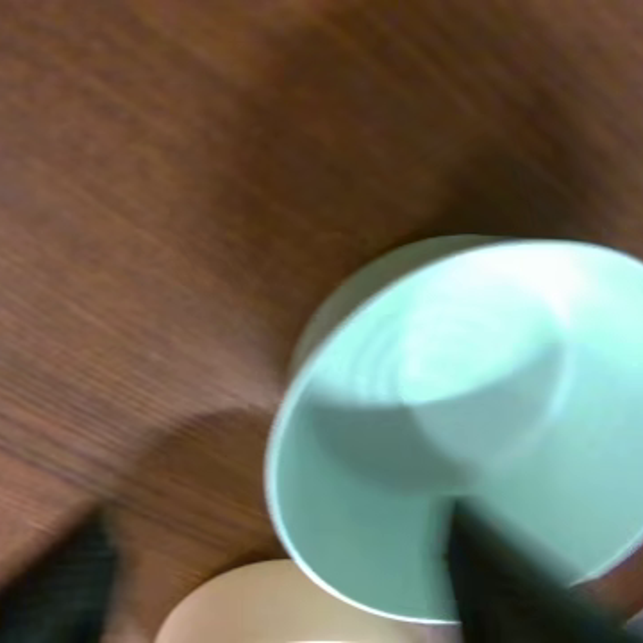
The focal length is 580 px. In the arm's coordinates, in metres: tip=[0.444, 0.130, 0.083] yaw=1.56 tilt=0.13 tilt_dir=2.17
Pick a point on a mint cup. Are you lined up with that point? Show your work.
Mint cup: pixel (504, 384)
Going straight down, the gripper lands at: (251, 320)
Error right in the image ≈ 0.086 m
Error up in the image ≈ -0.026 m
Image right, in the arm's axes = (cos(yaw), sin(yaw)) = (cos(1.56), sin(1.56)) = (0.011, 1.000)
Image up, in the arm's axes = (-sin(yaw), cos(yaw)) = (-1.000, 0.011)
Move = error right × image right + error up × image up = 0.086 × (0.011, 1.000) + (-0.026) × (-1.000, 0.011) = (0.027, 0.086) m
Goal = tip + move = (0.444, 0.130) + (0.027, 0.086) = (0.471, 0.216) m
Distance to move = √(0.027² + 0.086²) = 0.090 m
Lined up (within 0.02 m)? 0.090 ≥ 0.02, so no
